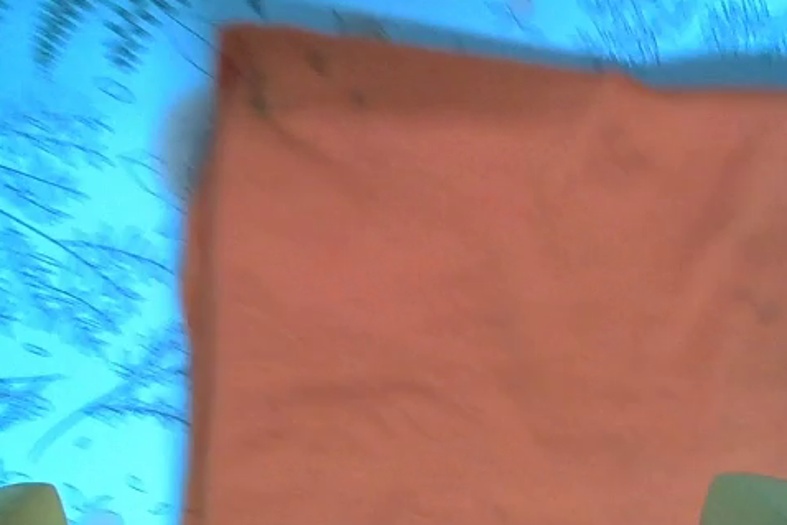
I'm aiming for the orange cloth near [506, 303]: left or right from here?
right

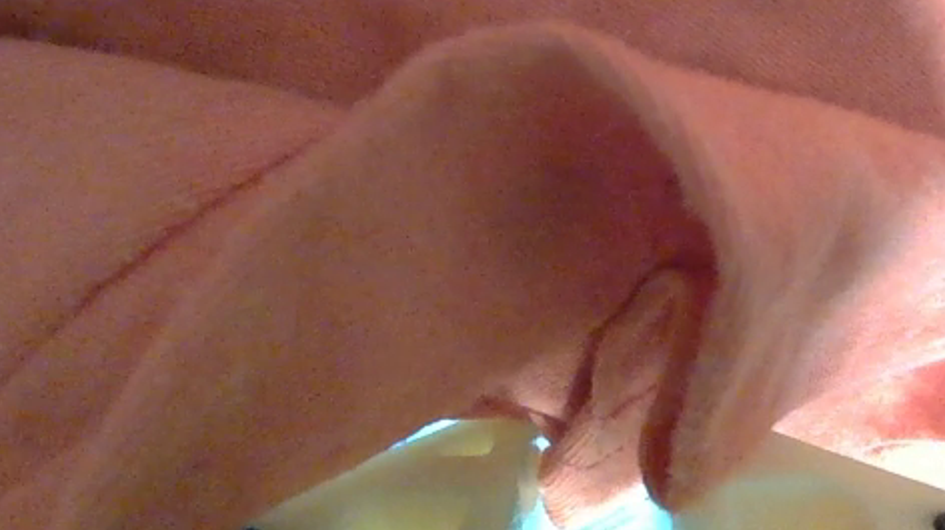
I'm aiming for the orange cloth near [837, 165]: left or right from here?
right

